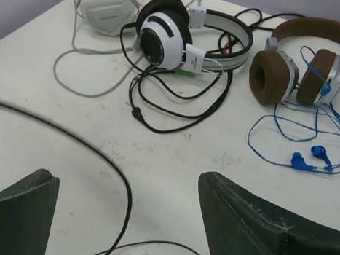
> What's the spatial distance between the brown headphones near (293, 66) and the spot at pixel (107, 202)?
12.9 inches
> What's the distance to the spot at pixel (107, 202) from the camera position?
16.5 inches
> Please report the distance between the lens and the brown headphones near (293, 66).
18.8 inches
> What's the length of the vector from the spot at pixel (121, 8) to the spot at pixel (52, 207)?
21.2 inches
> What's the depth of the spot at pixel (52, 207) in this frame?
5.4 inches
